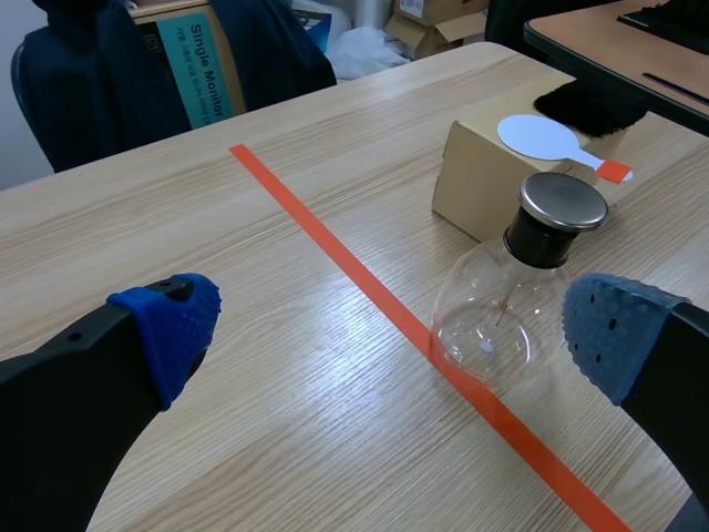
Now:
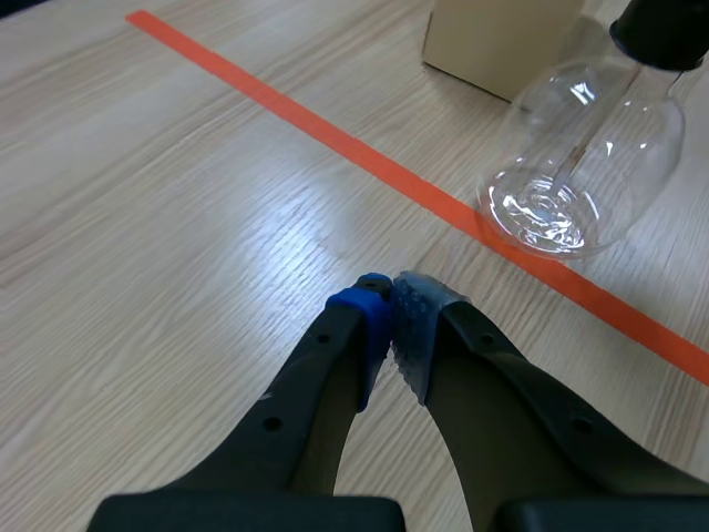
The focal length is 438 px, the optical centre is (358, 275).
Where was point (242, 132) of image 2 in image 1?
[281, 243]
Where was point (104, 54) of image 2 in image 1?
[209, 174]
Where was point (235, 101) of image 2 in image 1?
[283, 219]
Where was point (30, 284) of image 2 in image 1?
hidden
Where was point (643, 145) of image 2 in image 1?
[537, 311]
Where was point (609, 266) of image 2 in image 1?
[523, 398]
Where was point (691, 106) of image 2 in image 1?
[656, 278]
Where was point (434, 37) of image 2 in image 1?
[440, 193]
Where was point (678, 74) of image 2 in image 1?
[549, 269]
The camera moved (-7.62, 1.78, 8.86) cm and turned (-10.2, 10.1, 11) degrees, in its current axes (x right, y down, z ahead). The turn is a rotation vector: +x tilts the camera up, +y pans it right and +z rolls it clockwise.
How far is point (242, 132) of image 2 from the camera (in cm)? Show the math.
Same point in image 1: (281, 243)
Lens distortion: small
Corrected for the turn = (281, 243) rotated by (10.2, -10.1, -11) degrees = (182, 184)
Parallax in x = 182 - 242 = -60 px
Pixels from centre = 182 - 358 = -176 px
Depth = (focal length · move right - pixels from centre · move ahead) / parallax = (438 · (-7.62) - (-176) · 8.86) / (-60) = (-3337.56 - (-1559.36)) / (-60) = -1778.2 / (-60) = 29.6 cm
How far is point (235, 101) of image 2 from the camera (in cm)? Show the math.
Same point in image 1: (283, 219)
Lens distortion: small
Corrected for the turn = (283, 219) rotated by (10.2, -10.1, -11) degrees = (178, 157)
Parallax in x = 178 - 235 = -57 px
Pixels from centre = 178 - 358 = -180 px
Depth = (focal length · move right - pixels from centre · move ahead) / parallax = (438 · (-7.62) - (-180) · 8.86) / (-57) = (-3337.56 - (-1594.8)) / (-57) = -1742.76 / (-57) = 30.6 cm
